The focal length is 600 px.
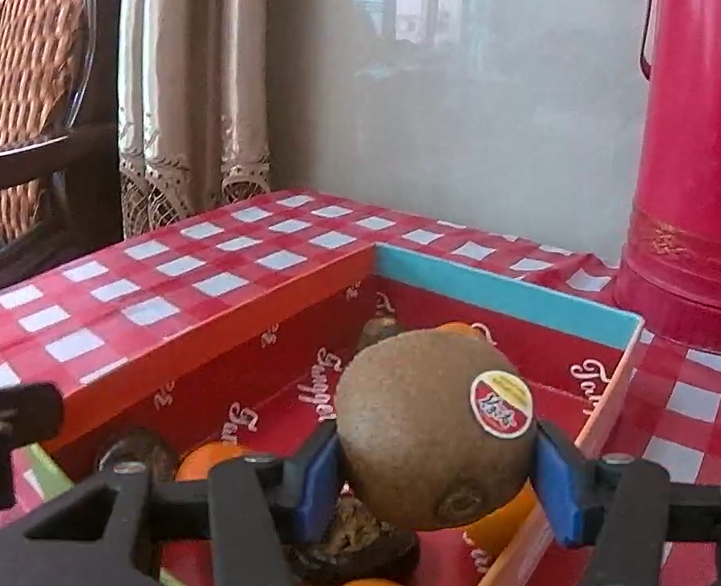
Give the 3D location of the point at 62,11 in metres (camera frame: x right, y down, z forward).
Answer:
(-0.465, -0.416, 0.751)

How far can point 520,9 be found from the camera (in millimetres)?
502

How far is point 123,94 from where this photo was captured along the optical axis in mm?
662

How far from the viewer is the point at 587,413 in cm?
28.9

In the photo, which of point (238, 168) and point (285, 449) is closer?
point (285, 449)

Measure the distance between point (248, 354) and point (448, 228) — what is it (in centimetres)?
31.9

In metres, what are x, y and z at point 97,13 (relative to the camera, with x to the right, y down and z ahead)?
(-0.379, -0.382, 0.710)

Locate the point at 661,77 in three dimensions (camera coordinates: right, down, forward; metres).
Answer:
(0.194, -0.144, 0.338)

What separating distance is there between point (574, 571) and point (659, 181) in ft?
0.868

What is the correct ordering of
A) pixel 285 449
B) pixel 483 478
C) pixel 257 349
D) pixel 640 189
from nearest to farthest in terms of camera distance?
pixel 483 478, pixel 285 449, pixel 257 349, pixel 640 189

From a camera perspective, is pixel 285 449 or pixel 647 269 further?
pixel 647 269

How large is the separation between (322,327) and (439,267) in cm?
7.4

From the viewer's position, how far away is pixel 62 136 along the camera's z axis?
0.711m

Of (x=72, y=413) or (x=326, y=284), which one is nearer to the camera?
(x=72, y=413)

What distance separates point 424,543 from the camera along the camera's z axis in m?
0.217

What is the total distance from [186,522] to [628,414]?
0.265 m

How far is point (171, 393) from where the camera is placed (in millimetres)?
251

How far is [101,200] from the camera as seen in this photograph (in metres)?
0.771

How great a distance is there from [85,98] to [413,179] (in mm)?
486

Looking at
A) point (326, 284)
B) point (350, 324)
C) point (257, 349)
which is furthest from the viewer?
point (350, 324)

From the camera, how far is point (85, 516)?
0.081 metres

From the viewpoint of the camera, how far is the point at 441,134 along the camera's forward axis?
598mm

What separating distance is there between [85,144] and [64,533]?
0.762 metres
